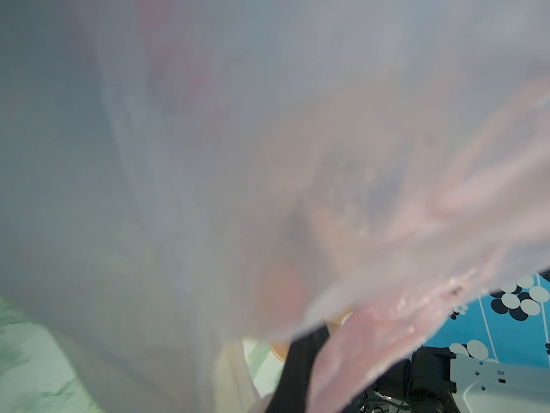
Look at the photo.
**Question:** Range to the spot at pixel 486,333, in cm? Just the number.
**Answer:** 55.1

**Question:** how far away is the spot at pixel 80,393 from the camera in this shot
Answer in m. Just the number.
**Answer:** 0.187

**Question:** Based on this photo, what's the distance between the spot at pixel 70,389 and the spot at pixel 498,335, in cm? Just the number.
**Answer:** 81.5

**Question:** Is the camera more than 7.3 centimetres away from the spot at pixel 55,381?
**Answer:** yes

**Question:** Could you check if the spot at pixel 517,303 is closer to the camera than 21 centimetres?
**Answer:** no

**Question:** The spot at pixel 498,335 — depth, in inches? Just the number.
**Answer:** 21.0

